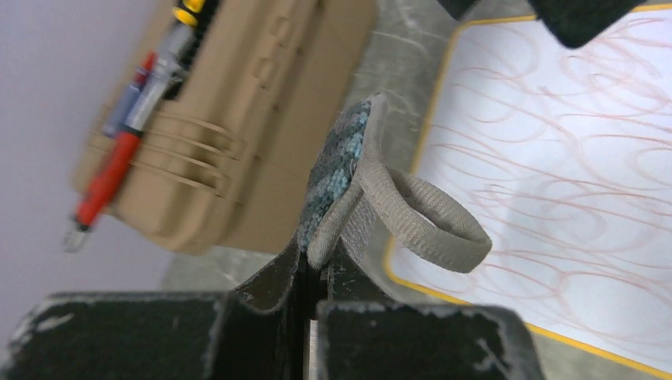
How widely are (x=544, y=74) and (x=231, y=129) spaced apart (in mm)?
349

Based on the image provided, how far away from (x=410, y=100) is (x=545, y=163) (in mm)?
186

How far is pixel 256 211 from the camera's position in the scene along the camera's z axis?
40.6 cm

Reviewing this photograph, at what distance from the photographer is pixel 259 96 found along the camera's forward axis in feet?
1.13

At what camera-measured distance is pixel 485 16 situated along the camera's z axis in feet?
1.46

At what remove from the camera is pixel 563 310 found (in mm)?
311

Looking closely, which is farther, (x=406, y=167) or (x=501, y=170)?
(x=406, y=167)

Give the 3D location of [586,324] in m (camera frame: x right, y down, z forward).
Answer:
(0.224, 0.117, 0.300)

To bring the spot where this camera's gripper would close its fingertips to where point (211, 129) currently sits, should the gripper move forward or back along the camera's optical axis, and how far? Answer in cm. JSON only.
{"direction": "forward", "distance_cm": 17.7}

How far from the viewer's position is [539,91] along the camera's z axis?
0.38m

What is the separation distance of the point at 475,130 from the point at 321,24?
0.23 m

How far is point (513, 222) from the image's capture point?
35.3 cm

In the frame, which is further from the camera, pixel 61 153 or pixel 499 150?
pixel 61 153

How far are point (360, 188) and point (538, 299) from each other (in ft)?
0.99

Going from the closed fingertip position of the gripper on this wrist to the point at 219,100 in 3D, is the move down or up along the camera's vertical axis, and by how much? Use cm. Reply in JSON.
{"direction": "up", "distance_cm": 10.7}

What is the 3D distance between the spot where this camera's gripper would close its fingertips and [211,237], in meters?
0.22

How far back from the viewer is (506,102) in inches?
15.50

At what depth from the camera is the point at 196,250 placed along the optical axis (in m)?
0.34

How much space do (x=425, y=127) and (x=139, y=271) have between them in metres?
0.52

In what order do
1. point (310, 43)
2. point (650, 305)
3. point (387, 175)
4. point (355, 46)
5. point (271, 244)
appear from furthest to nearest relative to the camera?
point (355, 46), point (271, 244), point (310, 43), point (650, 305), point (387, 175)

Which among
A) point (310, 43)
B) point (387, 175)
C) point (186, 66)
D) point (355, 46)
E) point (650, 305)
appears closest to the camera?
point (387, 175)

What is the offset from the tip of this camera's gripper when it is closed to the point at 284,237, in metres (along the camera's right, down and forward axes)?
(-0.063, 0.045, 0.317)

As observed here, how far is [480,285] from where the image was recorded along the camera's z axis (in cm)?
35.0

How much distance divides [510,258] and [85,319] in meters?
0.38

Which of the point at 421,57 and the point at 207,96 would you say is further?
the point at 421,57

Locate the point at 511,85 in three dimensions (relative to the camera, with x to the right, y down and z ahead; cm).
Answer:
(20.6, -12.5, 39.7)

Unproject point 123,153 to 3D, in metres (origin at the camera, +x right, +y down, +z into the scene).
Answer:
(-0.211, -0.038, 0.337)
